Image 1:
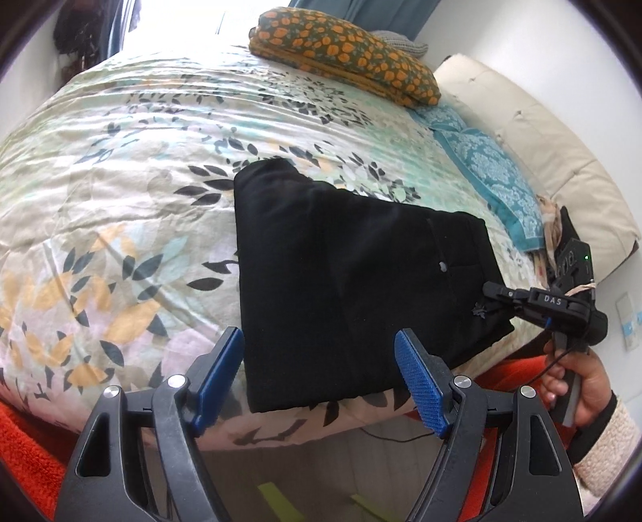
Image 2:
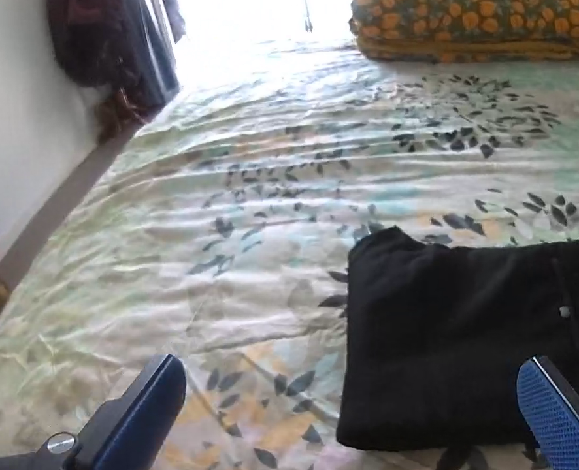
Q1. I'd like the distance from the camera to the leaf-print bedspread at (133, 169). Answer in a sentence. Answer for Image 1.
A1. Measured from the camera, the leaf-print bedspread at (133, 169) is 230 mm away.

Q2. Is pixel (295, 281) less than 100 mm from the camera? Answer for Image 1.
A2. no

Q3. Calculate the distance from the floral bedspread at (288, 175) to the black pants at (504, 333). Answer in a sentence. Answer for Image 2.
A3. The distance of the floral bedspread at (288, 175) from the black pants at (504, 333) is about 466 mm.

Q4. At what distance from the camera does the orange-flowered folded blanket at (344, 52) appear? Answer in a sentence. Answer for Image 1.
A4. The camera sees the orange-flowered folded blanket at (344, 52) at a depth of 743 mm.

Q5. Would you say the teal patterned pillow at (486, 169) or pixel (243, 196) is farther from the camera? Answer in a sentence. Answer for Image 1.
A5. Checking the teal patterned pillow at (486, 169) against pixel (243, 196), the farther from the camera turns out to be the teal patterned pillow at (486, 169).

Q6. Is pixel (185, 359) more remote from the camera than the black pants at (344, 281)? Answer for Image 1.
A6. no

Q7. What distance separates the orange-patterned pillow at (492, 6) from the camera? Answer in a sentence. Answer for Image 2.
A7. From where the picture was taken, the orange-patterned pillow at (492, 6) is about 898 mm away.

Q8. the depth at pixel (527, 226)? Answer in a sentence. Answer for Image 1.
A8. The estimated depth of pixel (527, 226) from the camera is 589 mm.

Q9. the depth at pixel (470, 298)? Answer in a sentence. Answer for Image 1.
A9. Pixel (470, 298) sits 248 mm from the camera.

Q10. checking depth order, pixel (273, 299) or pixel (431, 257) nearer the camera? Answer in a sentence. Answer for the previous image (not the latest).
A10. Between pixel (273, 299) and pixel (431, 257), the one that comes first in depth is pixel (273, 299).

